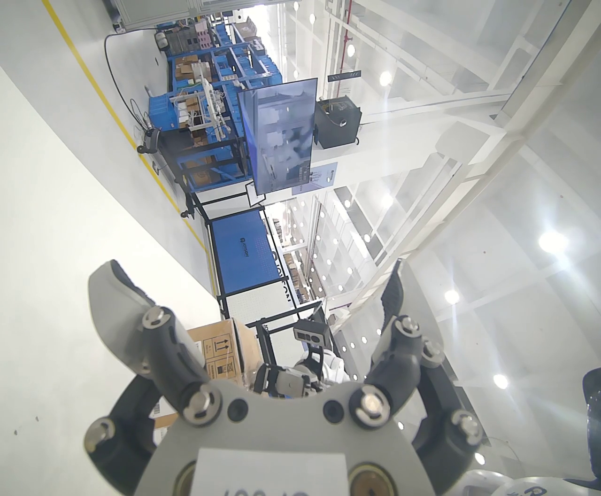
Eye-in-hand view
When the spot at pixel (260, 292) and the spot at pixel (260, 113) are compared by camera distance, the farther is the spot at pixel (260, 292).
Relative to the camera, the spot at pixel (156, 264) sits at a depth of 51 cm.
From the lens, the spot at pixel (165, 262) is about 57 cm away.
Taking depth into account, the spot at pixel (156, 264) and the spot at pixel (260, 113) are 233 cm apart.
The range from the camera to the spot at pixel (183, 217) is 284 cm.
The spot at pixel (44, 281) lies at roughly 23 cm from the camera.
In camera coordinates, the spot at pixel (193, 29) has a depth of 393 cm.
